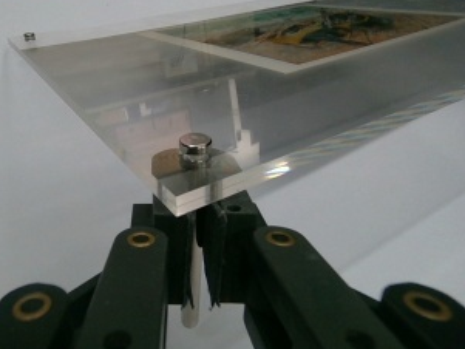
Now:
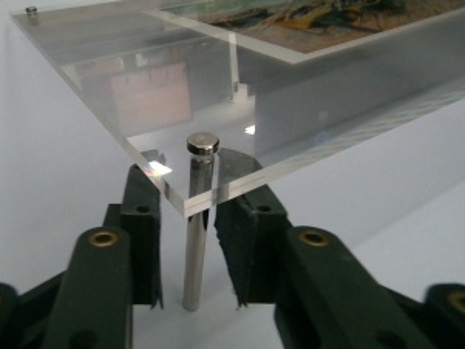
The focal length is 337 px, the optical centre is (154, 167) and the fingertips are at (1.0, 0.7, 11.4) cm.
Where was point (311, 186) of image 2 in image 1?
[304, 208]
